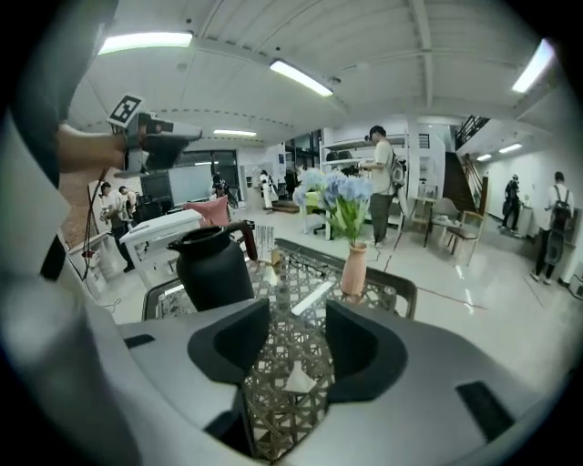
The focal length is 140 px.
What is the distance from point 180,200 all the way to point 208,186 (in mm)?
1120

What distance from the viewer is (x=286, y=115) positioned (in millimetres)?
2994

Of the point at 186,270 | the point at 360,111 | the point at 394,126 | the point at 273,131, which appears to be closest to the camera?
the point at 186,270

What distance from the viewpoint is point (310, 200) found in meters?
2.180

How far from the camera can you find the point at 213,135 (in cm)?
350.6

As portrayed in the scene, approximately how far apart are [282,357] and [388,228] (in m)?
3.047

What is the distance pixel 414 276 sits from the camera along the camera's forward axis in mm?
1170

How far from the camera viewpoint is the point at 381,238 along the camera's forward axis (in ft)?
5.837

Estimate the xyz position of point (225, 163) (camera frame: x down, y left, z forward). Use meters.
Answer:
(-2.711, 2.693, 4.658)

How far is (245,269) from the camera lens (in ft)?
0.857

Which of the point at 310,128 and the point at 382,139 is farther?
the point at 310,128

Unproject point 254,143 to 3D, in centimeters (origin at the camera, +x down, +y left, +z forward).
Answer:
(-356.1, 159.5, 475.2)

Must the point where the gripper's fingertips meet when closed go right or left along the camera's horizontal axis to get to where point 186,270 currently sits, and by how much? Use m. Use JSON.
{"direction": "left", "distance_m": 0.170}

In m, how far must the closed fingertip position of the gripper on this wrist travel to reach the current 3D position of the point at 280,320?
0.221

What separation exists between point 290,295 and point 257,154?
240.47 inches

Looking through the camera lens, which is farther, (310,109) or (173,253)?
(310,109)

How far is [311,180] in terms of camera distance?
0.806ft

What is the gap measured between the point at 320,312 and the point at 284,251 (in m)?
0.324

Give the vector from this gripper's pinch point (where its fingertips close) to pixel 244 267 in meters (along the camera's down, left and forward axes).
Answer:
(0.015, 0.093, 0.153)

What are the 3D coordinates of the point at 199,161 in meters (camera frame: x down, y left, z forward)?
(-2.604, 3.446, 4.067)

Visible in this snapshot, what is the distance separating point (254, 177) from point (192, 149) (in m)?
2.517

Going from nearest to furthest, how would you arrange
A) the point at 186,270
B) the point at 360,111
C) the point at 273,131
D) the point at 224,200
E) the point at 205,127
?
the point at 186,270
the point at 224,200
the point at 360,111
the point at 205,127
the point at 273,131

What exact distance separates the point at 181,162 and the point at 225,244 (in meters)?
5.676

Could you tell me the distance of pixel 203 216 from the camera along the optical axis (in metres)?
1.715

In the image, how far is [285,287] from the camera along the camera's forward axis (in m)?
0.376

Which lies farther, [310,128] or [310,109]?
[310,128]

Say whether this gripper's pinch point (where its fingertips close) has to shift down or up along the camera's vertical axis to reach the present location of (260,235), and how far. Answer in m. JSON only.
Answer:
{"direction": "up", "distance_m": 0.045}
